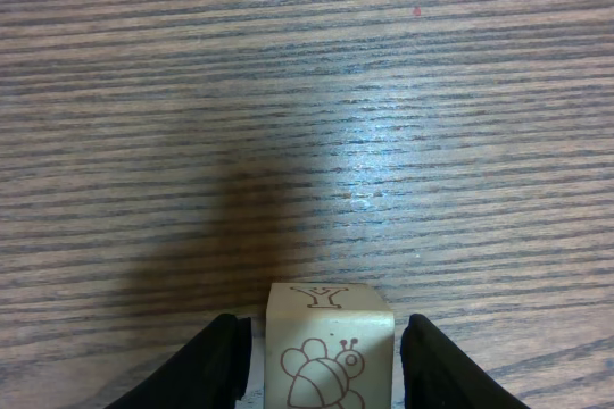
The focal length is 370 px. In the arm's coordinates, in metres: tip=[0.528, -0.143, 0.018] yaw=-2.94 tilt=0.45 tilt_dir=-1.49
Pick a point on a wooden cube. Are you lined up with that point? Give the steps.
Wooden cube: pixel (330, 322)
Where the gripper would land: (308, 336)
Gap right in the image: about 0.004 m
Gap up in the image: about 0.007 m
Image right, in the arm's axes = (cos(yaw), sin(yaw)) = (cos(-2.94), sin(-2.94)) = (-0.980, -0.200)
Image up, in the arm's axes = (-sin(yaw), cos(yaw)) = (0.200, -0.980)
Move = gap right * image right + gap up * image up = 0.004 * (-0.980, -0.200) + 0.007 * (0.200, -0.980) = (-0.003, -0.008) m
New position = tip + move = (0.528, -0.143) + (-0.003, -0.008) = (0.525, -0.151) m
Distance to move = sqrt((-0.003)^2 + (-0.008)^2) = 0.009 m
Lined up (within 0.02 m)? 0.009 < 0.02, so yes
